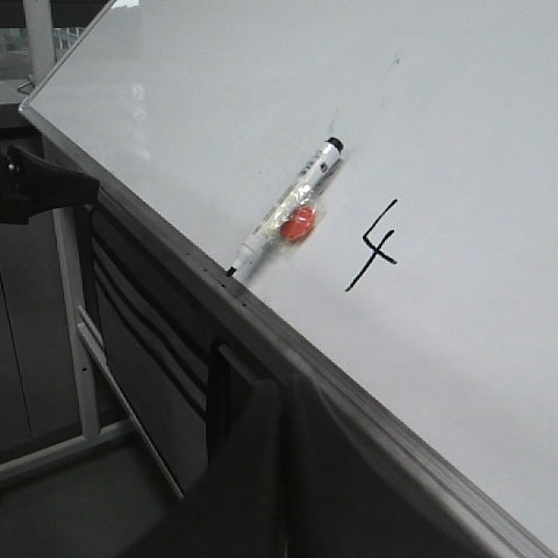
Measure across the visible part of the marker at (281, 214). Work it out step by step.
Actual size ≈ 12.5 cm
Endpoints: (237, 270), (340, 142)
Size in pixels = √((340 − 237)² + (270 − 142)²) = 164 px
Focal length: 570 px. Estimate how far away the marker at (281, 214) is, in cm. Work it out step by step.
Distance = focal length × actual size ÷ size in pixels = 570 × 12.5 ÷ 164 = 43.4 cm
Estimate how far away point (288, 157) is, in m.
0.477
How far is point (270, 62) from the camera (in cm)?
56.3
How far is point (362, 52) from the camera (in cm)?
48.7
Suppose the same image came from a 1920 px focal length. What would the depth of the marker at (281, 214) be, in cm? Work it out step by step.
Distance = focal length × actual size ÷ size in pixels = 1920 × 12.5 ÷ 164 = 146.3 cm
